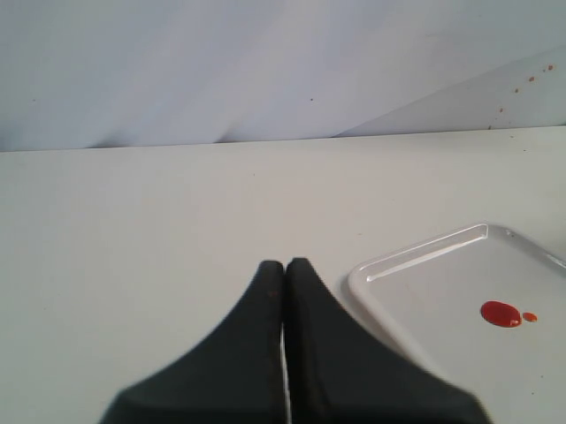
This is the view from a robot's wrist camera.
depth to the surface at (x=401, y=169) (inches):
23.9
depth to the surface at (x=280, y=247) (inches):
18.1
depth to the surface at (x=424, y=207) (inches):
20.3
depth to the surface at (x=508, y=331) (inches):
13.7
depth to the surface at (x=256, y=146) (inches):
27.8
depth to the surface at (x=379, y=121) (inches):
28.0
